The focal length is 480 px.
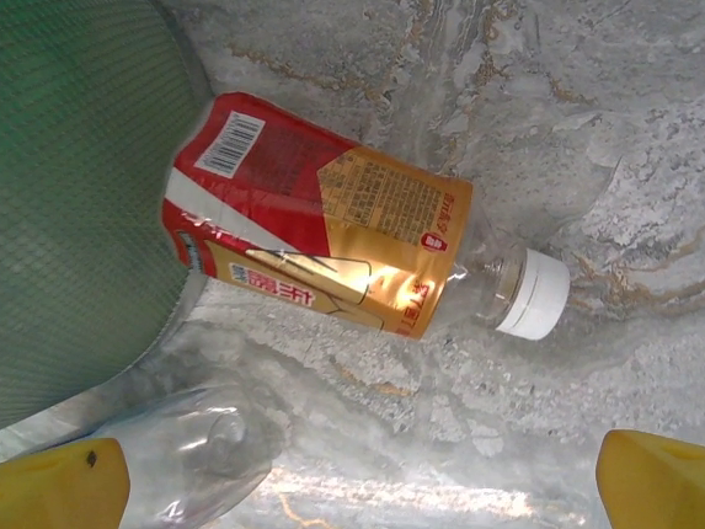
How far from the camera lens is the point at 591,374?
178mm

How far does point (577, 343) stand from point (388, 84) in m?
0.125

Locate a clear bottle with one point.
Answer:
[177,466]

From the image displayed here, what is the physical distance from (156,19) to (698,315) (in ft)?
0.782

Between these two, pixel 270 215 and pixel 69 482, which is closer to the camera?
pixel 69 482

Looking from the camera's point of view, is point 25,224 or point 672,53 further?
point 672,53

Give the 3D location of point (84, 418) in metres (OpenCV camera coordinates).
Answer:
(-0.143, 0.082, 0.253)

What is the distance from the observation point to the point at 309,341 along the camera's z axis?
0.212m

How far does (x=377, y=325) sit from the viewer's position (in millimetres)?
159

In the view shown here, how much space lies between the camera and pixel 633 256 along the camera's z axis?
0.172m

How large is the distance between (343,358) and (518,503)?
9.2 cm

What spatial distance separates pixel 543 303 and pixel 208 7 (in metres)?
0.190

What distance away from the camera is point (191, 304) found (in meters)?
0.223

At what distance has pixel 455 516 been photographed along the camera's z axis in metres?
0.197

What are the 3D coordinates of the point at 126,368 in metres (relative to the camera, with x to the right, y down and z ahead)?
(-0.104, 0.048, 0.220)

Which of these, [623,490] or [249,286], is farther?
[249,286]

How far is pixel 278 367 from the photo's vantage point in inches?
8.54

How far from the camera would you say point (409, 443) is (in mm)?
201
